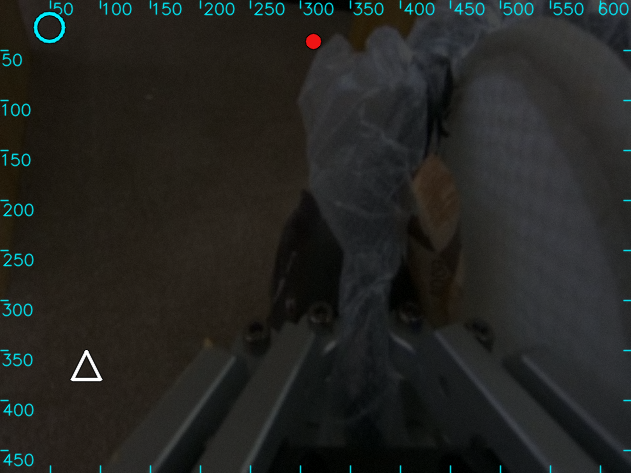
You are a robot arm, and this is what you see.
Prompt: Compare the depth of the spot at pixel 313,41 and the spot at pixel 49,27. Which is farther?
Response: the spot at pixel 313,41

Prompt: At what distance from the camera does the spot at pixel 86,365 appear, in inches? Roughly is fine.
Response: 13 in

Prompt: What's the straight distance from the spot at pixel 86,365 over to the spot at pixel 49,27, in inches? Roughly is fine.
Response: 22 in

